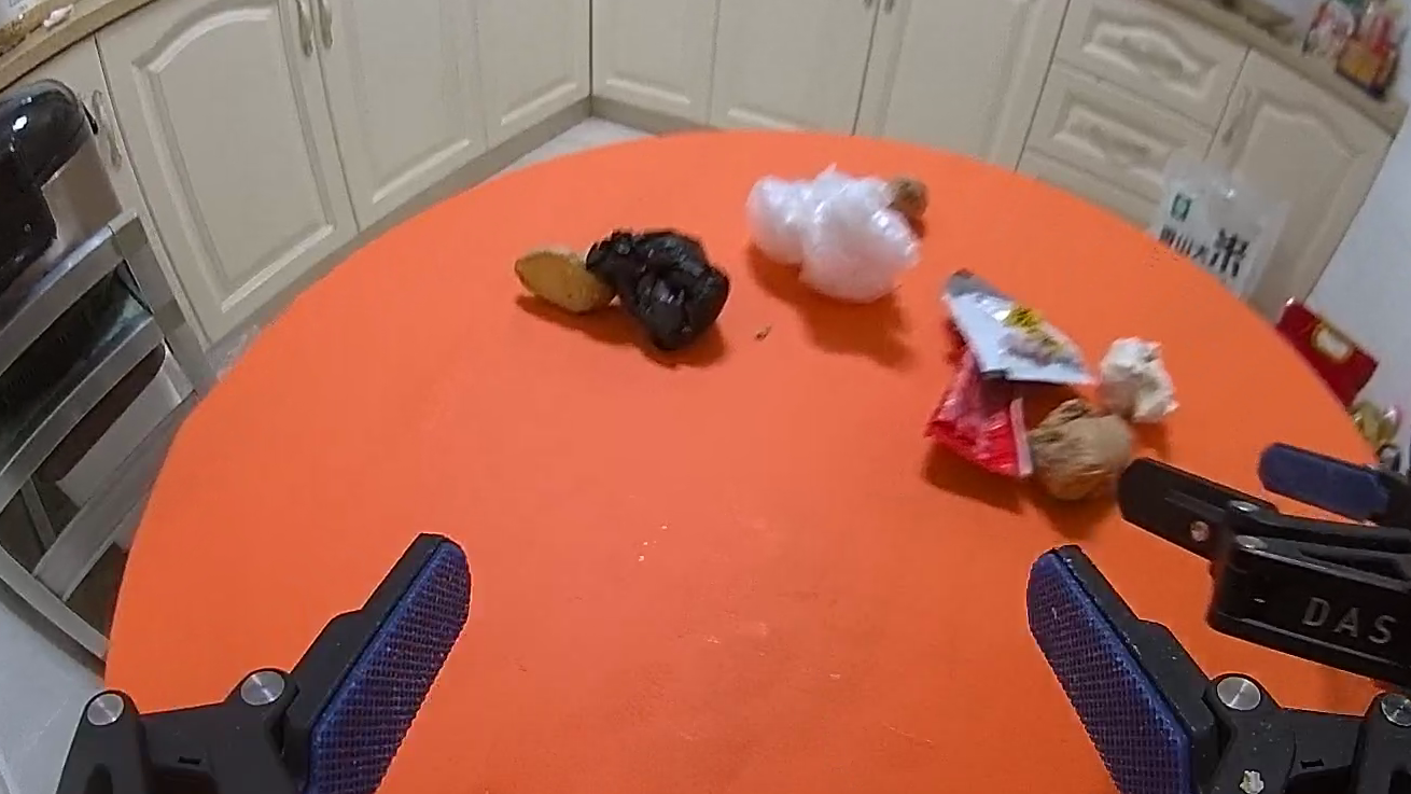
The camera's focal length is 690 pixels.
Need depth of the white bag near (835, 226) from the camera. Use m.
About 0.304 meters.
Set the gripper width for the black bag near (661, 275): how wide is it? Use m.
About 0.058 meters.
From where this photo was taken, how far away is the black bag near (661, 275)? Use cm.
About 29.3 centimeters.
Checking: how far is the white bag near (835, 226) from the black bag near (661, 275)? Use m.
About 0.080 meters.
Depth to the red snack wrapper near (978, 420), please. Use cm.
About 26.4 centimeters.
